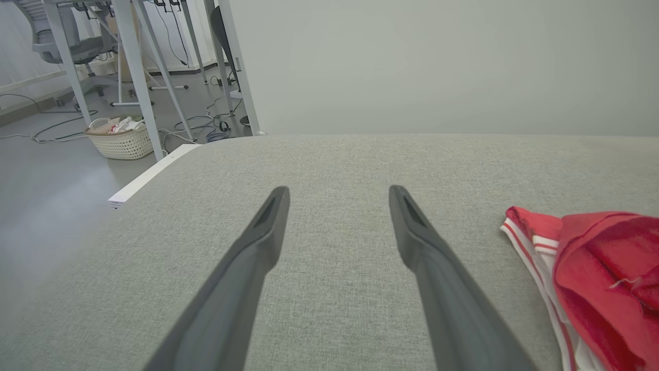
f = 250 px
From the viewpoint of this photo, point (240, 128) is 149.2 cm away.
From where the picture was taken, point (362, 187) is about 31.1 cm away.
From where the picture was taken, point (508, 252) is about 21.9 cm away.
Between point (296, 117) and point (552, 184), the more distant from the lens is point (296, 117).
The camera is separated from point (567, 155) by 34.4 cm.
